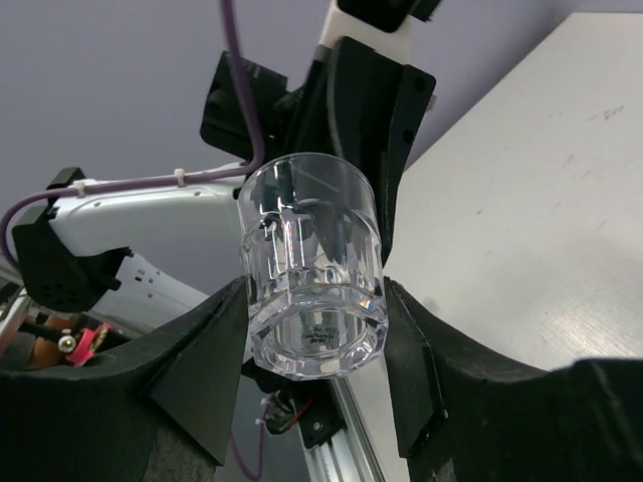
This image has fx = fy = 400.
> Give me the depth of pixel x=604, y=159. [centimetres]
50.5 centimetres
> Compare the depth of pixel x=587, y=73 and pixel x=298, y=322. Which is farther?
pixel x=587, y=73
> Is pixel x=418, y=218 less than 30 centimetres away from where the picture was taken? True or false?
false
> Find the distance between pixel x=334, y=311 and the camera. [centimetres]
12.8 centimetres
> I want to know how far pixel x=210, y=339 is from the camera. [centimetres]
10.1 centimetres
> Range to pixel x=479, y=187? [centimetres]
62.5 centimetres
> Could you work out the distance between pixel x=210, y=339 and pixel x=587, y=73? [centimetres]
72.2 centimetres
